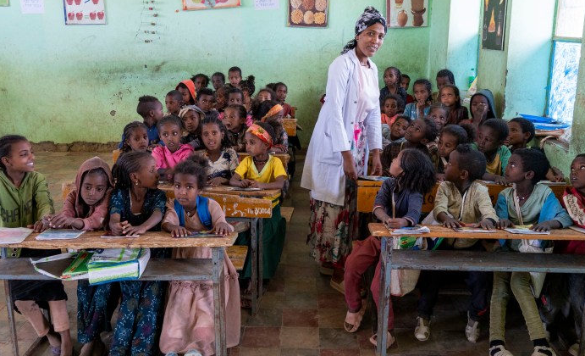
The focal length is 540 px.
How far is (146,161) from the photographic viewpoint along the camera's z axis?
281cm

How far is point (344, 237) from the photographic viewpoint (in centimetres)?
369

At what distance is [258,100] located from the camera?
22.1 ft

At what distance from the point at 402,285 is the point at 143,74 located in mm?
6166

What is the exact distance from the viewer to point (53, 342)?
2.97m

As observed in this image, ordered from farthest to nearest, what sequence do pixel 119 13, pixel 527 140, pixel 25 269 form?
pixel 119 13
pixel 527 140
pixel 25 269

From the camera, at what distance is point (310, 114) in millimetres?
8059

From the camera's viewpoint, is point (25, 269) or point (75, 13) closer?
point (25, 269)

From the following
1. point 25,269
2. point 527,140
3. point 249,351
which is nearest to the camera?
point 25,269

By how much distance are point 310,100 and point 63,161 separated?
3.66 meters

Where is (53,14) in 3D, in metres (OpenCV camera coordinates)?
(-3.48, -2.38, 7.76)

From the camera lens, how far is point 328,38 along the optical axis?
770 cm

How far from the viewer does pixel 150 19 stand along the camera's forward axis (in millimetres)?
7734

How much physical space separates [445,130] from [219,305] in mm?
1887

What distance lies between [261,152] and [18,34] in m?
5.82

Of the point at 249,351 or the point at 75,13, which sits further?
the point at 75,13

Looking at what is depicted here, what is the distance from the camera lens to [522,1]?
451cm

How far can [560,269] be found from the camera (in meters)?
2.57

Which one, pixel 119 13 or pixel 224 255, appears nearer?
pixel 224 255

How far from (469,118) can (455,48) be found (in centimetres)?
173

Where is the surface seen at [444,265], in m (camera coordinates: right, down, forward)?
(0.73, 0.42, 2.58)

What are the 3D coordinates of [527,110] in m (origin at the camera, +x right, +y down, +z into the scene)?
(2.06, -0.59, 4.68)

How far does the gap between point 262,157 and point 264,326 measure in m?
1.22
